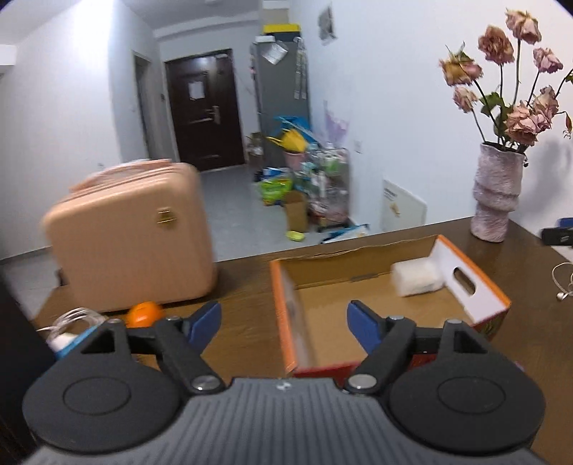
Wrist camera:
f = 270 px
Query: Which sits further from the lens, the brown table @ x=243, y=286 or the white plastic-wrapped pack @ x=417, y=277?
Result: The brown table
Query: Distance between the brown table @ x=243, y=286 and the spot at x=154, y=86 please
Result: Roughly 4.056 m
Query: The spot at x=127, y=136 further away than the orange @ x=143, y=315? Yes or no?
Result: Yes
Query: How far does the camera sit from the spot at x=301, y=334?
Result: Roughly 0.375 m
